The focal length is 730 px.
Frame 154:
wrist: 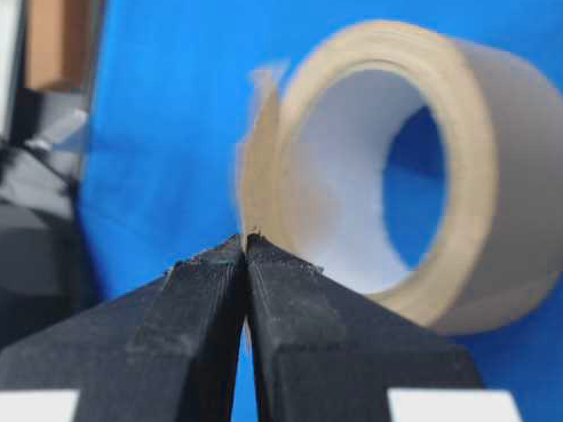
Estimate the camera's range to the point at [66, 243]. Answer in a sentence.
The point at [66, 243] sits 18.6 inches from the camera.
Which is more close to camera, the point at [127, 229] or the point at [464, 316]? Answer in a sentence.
In this photo, of the point at [127, 229] and the point at [464, 316], the one closer to the camera is the point at [464, 316].
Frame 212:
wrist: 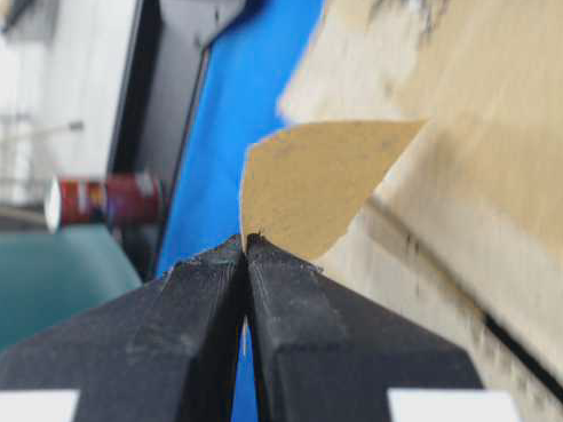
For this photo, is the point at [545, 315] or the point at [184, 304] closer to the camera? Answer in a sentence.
For the point at [545, 315] versus the point at [184, 304], closer to the camera is the point at [184, 304].
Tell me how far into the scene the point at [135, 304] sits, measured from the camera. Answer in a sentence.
In camera coordinates, the point at [135, 304] has a depth of 3.7 inches.
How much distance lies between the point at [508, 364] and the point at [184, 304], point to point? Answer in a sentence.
Measured point to point, the point at [508, 364] and the point at [184, 304] are 4.3 inches apart.
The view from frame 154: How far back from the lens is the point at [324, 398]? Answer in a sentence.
From the lens, the point at [324, 398] is about 2.7 inches away.
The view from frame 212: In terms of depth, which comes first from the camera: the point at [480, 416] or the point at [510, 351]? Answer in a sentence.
Weighing the point at [480, 416] against the point at [510, 351] for camera distance, the nearer is the point at [480, 416].
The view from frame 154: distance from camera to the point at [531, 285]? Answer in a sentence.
The camera is separated from the point at [531, 285] by 9.1 inches.
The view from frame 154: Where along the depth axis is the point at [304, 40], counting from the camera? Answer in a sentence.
The point at [304, 40] has a depth from the camera of 12.9 inches.
